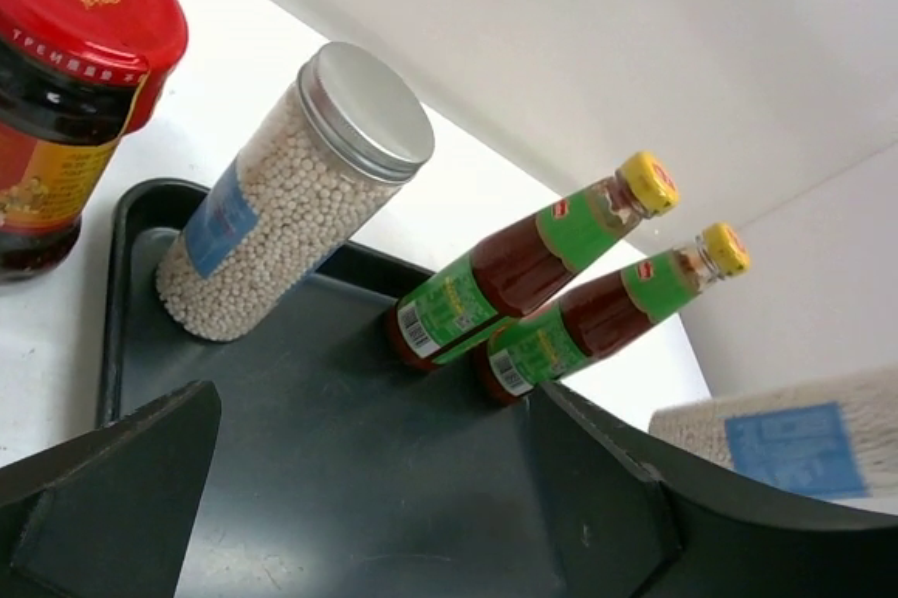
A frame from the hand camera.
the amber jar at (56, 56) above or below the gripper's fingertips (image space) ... Above
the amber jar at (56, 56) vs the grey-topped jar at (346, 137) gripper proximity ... The grey-topped jar
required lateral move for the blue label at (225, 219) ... Left
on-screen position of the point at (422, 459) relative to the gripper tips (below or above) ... Below
